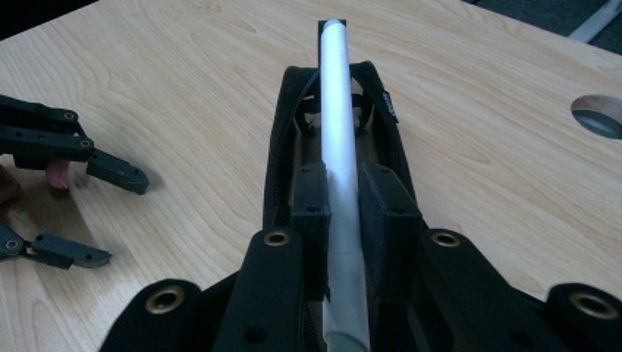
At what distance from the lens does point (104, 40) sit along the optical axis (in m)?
0.374

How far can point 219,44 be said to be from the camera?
349 mm

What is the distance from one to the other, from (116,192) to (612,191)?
13.90 inches

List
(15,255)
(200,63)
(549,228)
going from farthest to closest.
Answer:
(200,63) > (549,228) > (15,255)

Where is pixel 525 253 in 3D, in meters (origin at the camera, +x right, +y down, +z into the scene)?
(0.132, 0.047, 0.194)

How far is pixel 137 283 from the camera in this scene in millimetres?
201

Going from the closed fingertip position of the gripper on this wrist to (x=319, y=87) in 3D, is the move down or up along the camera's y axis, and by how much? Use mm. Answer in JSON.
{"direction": "up", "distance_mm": 70}

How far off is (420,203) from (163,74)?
28.0cm

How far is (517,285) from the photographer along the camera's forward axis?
18.4 cm

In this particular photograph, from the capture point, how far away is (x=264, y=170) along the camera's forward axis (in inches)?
9.64

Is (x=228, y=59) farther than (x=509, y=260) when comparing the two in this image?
Yes

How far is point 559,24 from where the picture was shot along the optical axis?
1.351 m

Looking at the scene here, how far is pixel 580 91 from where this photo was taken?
26.8 cm

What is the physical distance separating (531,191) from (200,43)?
34.6 centimetres

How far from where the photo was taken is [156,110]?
0.295 m

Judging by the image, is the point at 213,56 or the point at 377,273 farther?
the point at 213,56

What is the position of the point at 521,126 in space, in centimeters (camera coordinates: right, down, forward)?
(16.7, -3.9, 25.1)

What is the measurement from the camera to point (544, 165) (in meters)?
0.229

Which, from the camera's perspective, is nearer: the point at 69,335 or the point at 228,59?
the point at 69,335

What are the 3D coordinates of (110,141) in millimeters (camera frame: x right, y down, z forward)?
(-174, -30, 276)

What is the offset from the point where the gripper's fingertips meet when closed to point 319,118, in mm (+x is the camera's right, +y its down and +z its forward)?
(-2, -53, 147)

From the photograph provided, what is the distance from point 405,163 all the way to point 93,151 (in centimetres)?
20.4

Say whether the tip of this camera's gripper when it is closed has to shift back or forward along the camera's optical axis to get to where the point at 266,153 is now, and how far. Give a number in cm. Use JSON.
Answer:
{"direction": "forward", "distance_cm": 14.2}

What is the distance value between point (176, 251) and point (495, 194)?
0.220m

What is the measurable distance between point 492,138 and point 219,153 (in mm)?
216

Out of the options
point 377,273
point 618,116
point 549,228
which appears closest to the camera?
point 377,273

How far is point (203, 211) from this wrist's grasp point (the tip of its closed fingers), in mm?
145
